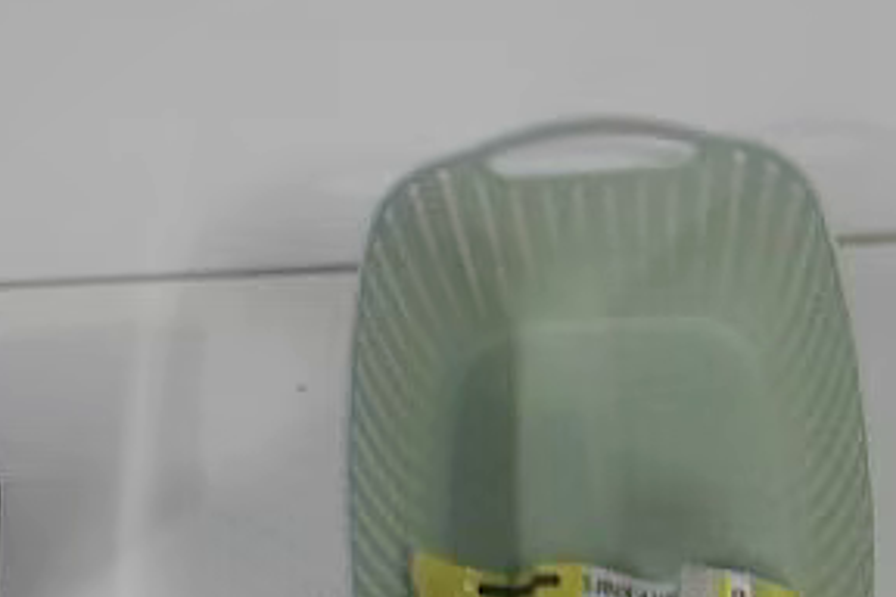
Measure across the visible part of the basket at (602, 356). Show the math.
True span ≈ 15.8 cm
Opposite edges: (348, 447), (861, 420)
Apparent span = √((861 - 348)² + (447 - 420)²) = 514 px
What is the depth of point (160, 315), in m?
0.585
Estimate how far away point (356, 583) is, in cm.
44.0
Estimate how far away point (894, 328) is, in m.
0.566
